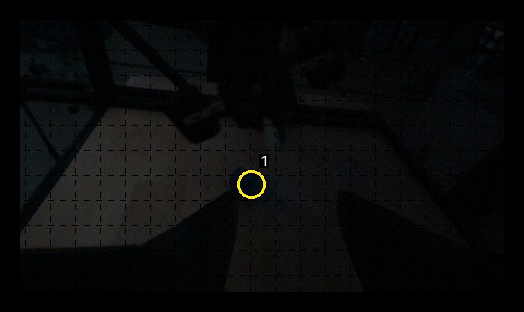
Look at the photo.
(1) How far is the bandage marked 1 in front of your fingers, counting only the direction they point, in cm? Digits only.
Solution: 28.2
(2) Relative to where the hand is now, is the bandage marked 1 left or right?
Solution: left
